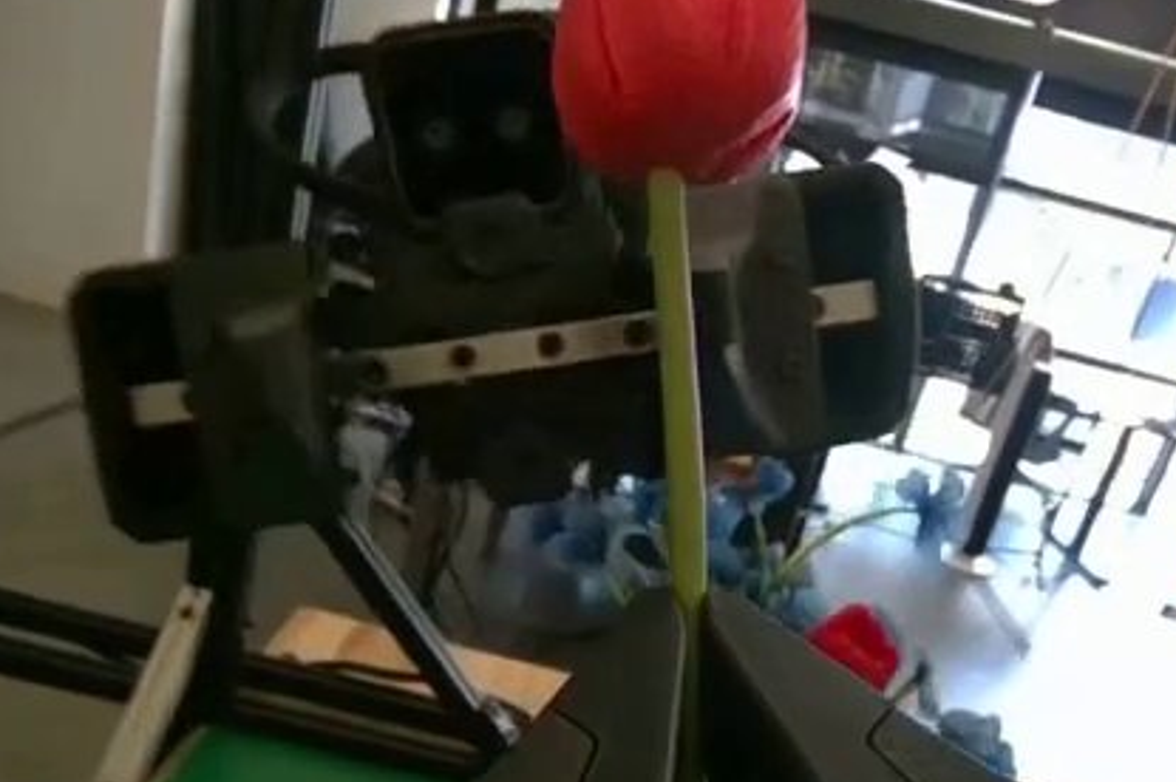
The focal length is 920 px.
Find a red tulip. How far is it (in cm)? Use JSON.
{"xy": [675, 49], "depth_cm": 11.5}
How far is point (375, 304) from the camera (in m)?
0.21
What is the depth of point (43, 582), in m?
2.22
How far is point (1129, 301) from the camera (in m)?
4.54
